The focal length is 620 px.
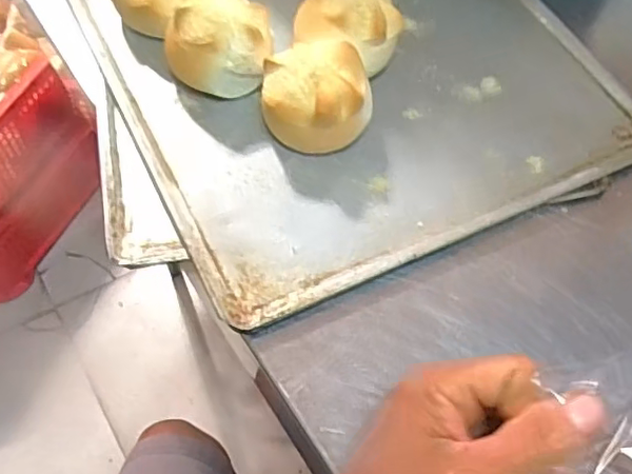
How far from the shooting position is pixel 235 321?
34.9 centimetres

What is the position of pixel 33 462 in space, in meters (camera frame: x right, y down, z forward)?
(-0.462, 0.369, 0.980)

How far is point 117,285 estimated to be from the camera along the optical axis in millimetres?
1139

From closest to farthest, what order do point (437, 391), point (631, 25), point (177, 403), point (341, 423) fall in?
point (437, 391), point (341, 423), point (631, 25), point (177, 403)

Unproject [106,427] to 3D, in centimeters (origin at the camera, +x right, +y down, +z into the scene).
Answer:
(-34.9, 31.8, 101.1)

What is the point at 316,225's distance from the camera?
390 mm

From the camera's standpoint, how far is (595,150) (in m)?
0.434

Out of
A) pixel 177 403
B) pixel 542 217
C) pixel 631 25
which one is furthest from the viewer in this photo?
pixel 177 403

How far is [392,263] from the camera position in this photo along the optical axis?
379 millimetres

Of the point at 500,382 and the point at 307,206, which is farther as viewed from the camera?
the point at 307,206

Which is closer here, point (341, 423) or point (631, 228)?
point (341, 423)

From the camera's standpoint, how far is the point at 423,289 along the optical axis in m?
0.381

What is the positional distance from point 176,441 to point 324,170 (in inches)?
12.00

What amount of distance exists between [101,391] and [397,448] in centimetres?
89.6

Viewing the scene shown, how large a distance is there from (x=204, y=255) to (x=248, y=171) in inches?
2.77

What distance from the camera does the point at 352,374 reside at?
0.352 metres

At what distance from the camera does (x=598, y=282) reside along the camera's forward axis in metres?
0.394

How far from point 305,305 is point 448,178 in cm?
13.4

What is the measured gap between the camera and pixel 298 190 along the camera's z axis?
404 millimetres

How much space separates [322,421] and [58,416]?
83.6 centimetres

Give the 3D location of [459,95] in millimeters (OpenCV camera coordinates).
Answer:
(103, -101, 454)

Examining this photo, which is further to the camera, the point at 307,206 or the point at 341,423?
the point at 307,206

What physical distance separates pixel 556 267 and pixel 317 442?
0.188 metres
